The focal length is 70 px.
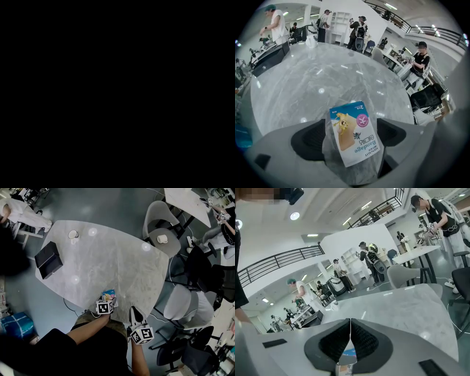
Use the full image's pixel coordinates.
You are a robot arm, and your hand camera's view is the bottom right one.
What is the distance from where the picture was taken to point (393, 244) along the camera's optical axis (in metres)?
3.015

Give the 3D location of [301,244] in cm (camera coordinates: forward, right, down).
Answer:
(392.7, -337.5, -253.3)

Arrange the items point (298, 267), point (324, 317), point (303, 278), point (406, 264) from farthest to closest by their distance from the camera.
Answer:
1. point (303, 278)
2. point (298, 267)
3. point (406, 264)
4. point (324, 317)

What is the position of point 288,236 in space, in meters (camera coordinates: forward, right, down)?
(3.251, -3.991, -2.940)

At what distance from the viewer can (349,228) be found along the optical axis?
5.089m

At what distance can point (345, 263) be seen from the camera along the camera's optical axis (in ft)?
14.434

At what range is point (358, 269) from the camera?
420.4 cm

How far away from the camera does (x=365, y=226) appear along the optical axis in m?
3.159

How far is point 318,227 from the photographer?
522.4cm

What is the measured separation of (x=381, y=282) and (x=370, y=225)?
9.397 feet

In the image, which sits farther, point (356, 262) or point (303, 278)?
point (303, 278)

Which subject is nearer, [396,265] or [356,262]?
[396,265]

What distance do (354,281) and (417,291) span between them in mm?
3942

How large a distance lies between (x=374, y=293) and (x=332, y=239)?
408.9 cm

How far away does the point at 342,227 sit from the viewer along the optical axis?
756.8cm

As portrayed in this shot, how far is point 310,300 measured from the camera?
181.5cm

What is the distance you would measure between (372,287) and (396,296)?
2.284m
